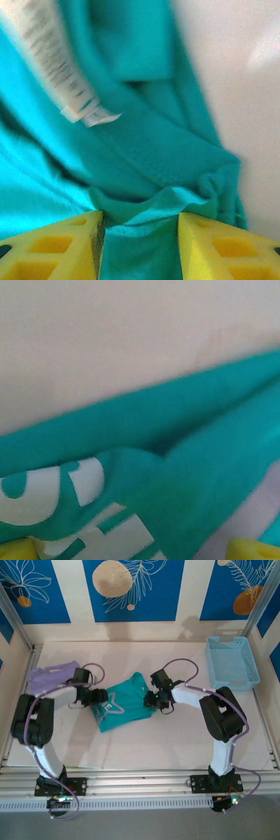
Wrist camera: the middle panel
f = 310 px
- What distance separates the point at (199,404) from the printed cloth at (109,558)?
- 0.058 m
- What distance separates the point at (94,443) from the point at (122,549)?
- 0.034 m
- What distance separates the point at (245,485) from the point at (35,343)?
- 0.083 m
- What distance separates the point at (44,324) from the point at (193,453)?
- 0.060 m
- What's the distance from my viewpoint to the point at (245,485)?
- 0.110 m
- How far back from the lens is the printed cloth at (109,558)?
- 0.092 m
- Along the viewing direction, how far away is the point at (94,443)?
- 0.096 m
